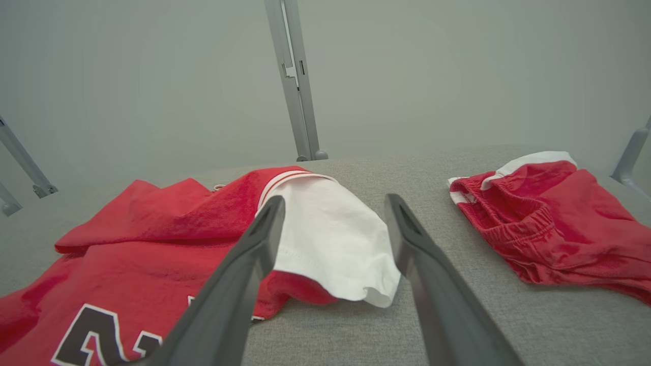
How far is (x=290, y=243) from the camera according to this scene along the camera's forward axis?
7.31 inches

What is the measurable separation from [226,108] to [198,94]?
8.2 centimetres

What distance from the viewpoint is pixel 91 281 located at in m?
0.203

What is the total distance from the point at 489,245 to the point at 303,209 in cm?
18.0

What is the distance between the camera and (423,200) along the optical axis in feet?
1.001

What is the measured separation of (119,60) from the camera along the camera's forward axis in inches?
26.11

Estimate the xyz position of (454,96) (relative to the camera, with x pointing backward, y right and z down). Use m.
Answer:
(-0.661, 0.349, -0.231)

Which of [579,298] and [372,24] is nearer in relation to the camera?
[579,298]

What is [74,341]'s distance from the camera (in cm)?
17.8

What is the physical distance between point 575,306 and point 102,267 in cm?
38.2

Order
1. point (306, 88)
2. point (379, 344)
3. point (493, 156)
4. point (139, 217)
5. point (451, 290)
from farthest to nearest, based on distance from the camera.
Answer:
point (306, 88) > point (493, 156) > point (139, 217) > point (379, 344) > point (451, 290)

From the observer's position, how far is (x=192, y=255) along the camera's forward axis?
0.730ft

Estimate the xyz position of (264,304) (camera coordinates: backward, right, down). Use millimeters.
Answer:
(-201, -48, 98)

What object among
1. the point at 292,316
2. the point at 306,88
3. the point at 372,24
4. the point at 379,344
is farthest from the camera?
the point at 306,88

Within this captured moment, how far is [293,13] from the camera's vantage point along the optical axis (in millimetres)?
592

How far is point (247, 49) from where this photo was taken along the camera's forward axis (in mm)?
630

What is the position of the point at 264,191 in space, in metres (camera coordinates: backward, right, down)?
(-0.220, -0.052, 0.007)

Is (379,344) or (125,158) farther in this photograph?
(125,158)

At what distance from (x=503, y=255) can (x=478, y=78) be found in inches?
23.18

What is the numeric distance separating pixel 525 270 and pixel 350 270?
145 mm

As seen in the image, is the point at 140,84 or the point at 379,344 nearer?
the point at 379,344

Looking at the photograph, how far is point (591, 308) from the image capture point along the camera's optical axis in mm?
176

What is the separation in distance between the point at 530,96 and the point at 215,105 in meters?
0.857
